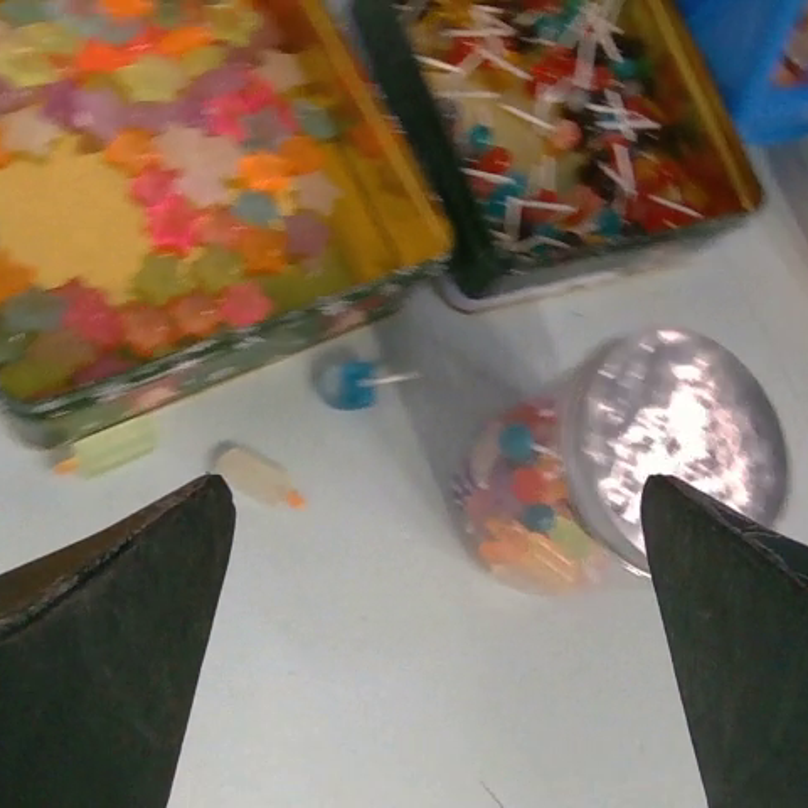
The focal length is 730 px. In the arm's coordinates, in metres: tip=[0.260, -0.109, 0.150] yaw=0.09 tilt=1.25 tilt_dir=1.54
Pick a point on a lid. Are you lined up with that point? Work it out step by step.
Lid: at (665, 408)
Spot straight below the gripper: (298, 571)
Error right in the picture ≈ 0.098 m
Error up in the picture ≈ 0.045 m
Picture right, in the arm's axes = (cos(yaw), sin(yaw)) = (cos(0.09), sin(0.09)) = (0.996, 0.090)
Picture up, in the arm's axes = (-sin(yaw), cos(yaw)) = (-0.090, 0.996)
Move = error right * picture right + error up * picture up = 0.098 * (0.996, 0.090) + 0.045 * (-0.090, 0.996) = (0.094, 0.054) m
New position = tip + move = (0.260, -0.109) + (0.094, 0.054) = (0.354, -0.055) m
Length of the move = sqrt(0.094^2 + 0.054^2) = 0.108 m
Lined up (within 0.02 m)? 0.108 >= 0.02, so no
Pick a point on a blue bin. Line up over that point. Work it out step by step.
Blue bin: at (765, 116)
Spot straight below the gripper: (298, 571)
Error right in the picture ≈ 0.229 m
Error up in the picture ≈ 0.247 m
Picture right, in the arm's axes = (cos(yaw), sin(yaw)) = (cos(0.09), sin(0.09)) = (0.996, 0.090)
Picture up, in the arm's axes = (-sin(yaw), cos(yaw)) = (-0.090, 0.996)
Move = error right * picture right + error up * picture up = 0.229 * (0.996, 0.090) + 0.247 * (-0.090, 0.996) = (0.206, 0.267) m
New position = tip + move = (0.260, -0.109) + (0.206, 0.267) = (0.466, 0.158) m
Length of the move = sqrt(0.206^2 + 0.267^2) = 0.337 m
Lined up before the move (within 0.02 m)? 0.337 >= 0.02, so no
